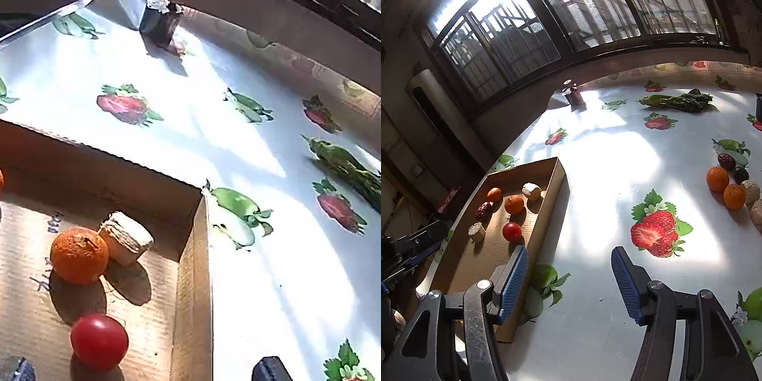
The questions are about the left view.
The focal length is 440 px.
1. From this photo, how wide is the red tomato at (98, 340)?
3.2 cm
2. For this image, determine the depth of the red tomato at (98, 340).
Depth: 22.4 cm.
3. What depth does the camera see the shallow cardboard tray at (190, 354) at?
The camera is 24.6 cm from the shallow cardboard tray at (190, 354).
